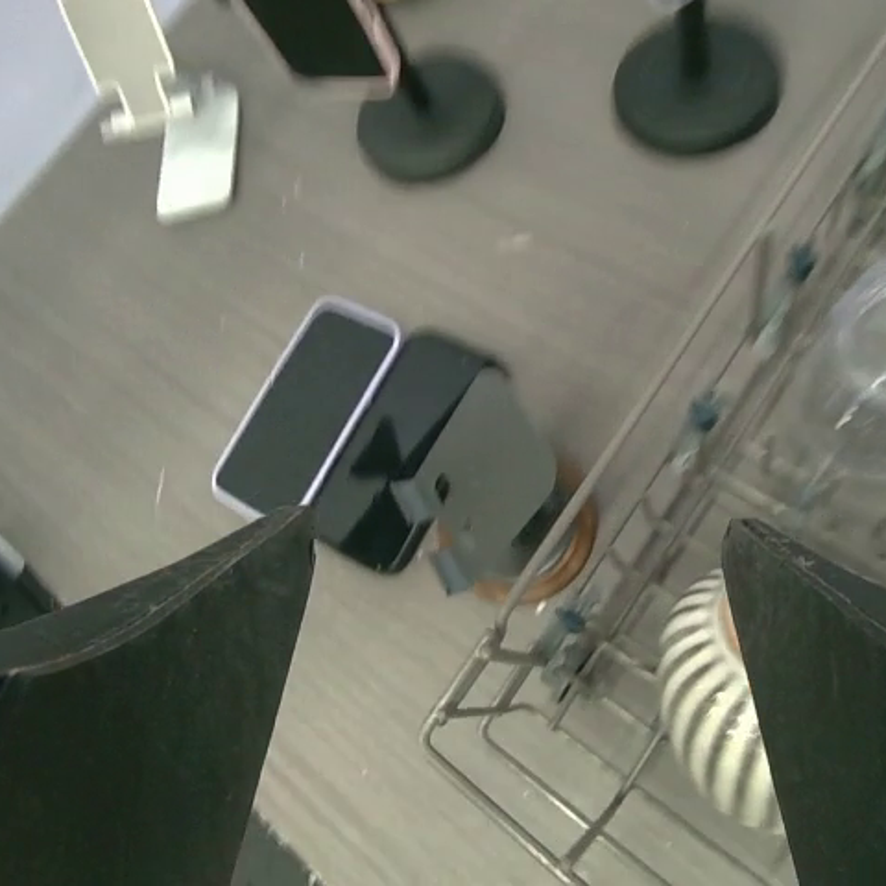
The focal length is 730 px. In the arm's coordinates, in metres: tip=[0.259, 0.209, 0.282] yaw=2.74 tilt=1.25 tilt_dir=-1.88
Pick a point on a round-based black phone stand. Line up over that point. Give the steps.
Round-based black phone stand: at (696, 83)
Spot straight below the gripper: (639, 644)
Offset right in the picture ~ 0.056 m
Offset up in the picture ~ 0.347 m
Picture right, in the arm's axes = (cos(yaw), sin(yaw)) = (cos(2.74), sin(2.74)) = (-0.920, 0.391)
Picture up, in the arm's axes = (-sin(yaw), cos(yaw)) = (-0.391, -0.920)
Move = offset right * picture right + offset up * picture up = 0.056 * (-0.920, 0.391) + 0.347 * (-0.391, -0.920) = (-0.187, -0.297) m
New position = tip + move = (0.259, 0.209) + (-0.187, -0.297) = (0.072, -0.088) m
Length of the move = sqrt((-0.187)**2 + (-0.297)**2) = 0.351 m
Lined up already (within 0.02 m)? 0.351 >= 0.02, so no
